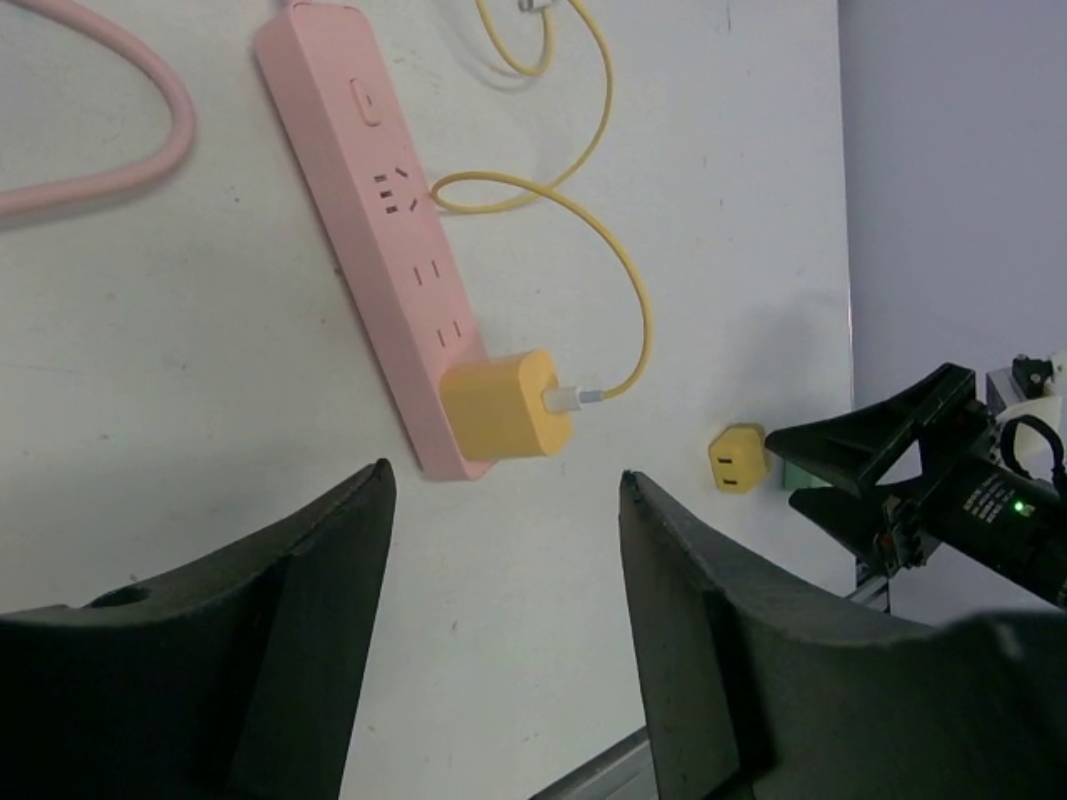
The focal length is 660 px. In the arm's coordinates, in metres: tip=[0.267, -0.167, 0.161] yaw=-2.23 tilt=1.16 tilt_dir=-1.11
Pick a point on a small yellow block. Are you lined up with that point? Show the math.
Small yellow block: at (494, 407)
Where the gripper would land if lowered straight down: (246, 470)
Gap right in the image ≈ 0.077 m
Gap up in the image ≈ 0.027 m
Image right, in the arm's axes = (cos(yaw), sin(yaw)) = (cos(-2.23), sin(-2.23)) = (-0.612, -0.790)
Image up, in the arm's axes = (-sin(yaw), cos(yaw)) = (0.790, -0.612)
Move = gap right * image right + gap up * image up = 0.077 * (-0.612, -0.790) + 0.027 * (0.790, -0.612) = (-0.026, -0.077) m
Goal = tip + move = (0.267, -0.167) + (-0.026, -0.077) = (0.241, -0.244) m
Distance to move = sqrt((-0.026)^2 + (-0.077)^2) = 0.081 m
Lined up (within 0.02 m)? 0.081 >= 0.02, so no
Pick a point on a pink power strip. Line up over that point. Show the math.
Pink power strip: at (317, 50)
Where the gripper would land if lowered straight down: (246, 470)
Gap right in the image ≈ 0.004 m
Gap up in the image ≈ 0.158 m
Image right, in the arm's axes = (cos(yaw), sin(yaw)) = (cos(-2.23), sin(-2.23)) = (-0.612, -0.790)
Image up, in the arm's axes = (-sin(yaw), cos(yaw)) = (0.790, -0.612)
Move = gap right * image right + gap up * image up = 0.004 * (-0.612, -0.790) + 0.158 * (0.790, -0.612) = (0.122, -0.100) m
Goal = tip + move = (0.267, -0.167) + (0.122, -0.100) = (0.389, -0.267) m
Distance to move = sqrt(0.122^2 + (-0.100)^2) = 0.158 m
Lined up before moving (within 0.02 m)? 0.158 >= 0.02, so no
